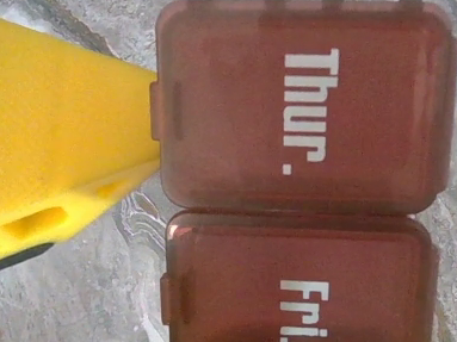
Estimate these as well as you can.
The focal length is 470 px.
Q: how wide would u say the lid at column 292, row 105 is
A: My estimate is 1.1 inches.
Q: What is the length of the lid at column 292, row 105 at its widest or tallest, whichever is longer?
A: Approximately 1.6 inches.
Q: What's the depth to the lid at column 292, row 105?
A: Maybe 2.4 inches.
